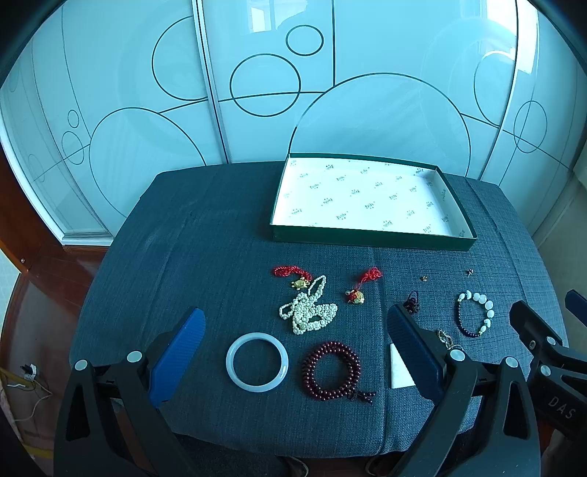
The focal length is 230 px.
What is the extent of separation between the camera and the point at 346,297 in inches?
10.71

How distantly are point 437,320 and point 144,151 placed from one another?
2.503 feet

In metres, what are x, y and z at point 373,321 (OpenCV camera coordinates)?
(0.093, 0.091, 0.248)

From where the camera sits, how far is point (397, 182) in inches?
16.36

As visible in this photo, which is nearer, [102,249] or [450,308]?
[450,308]

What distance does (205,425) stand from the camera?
17.5 centimetres

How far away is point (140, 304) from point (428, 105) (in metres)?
0.67

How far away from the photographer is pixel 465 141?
1.348ft

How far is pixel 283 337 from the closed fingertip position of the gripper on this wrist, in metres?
0.14

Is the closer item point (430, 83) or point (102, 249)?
point (430, 83)

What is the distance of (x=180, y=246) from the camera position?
0.34 meters

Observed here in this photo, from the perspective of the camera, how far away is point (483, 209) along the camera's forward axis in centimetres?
36.6

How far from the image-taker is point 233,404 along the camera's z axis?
193 millimetres

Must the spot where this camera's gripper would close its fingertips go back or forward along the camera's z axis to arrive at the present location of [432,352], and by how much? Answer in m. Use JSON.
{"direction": "back", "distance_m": 0.065}

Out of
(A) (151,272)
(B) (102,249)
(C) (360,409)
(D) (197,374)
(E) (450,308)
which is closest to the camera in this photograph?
(C) (360,409)

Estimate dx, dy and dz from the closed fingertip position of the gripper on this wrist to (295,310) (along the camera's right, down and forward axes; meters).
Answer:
(0.000, 0.041, 0.125)

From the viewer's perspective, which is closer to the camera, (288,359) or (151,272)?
(288,359)

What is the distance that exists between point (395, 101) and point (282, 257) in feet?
1.33

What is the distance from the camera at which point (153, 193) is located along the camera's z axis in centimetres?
45.0

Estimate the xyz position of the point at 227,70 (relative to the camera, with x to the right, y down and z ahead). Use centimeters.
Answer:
(-14.3, -36.5, 34.8)

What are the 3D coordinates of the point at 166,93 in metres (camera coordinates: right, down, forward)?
(-0.306, -0.359, 0.375)

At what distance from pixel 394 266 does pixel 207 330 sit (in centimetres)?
26.4

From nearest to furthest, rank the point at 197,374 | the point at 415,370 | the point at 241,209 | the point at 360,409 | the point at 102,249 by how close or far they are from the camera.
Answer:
the point at 415,370 → the point at 360,409 → the point at 197,374 → the point at 241,209 → the point at 102,249

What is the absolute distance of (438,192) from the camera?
39.6 centimetres

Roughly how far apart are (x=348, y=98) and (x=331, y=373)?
487 millimetres

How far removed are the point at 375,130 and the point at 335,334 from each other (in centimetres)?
43.6

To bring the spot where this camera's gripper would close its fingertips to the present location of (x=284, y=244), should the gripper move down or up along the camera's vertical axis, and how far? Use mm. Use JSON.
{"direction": "up", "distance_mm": 36}
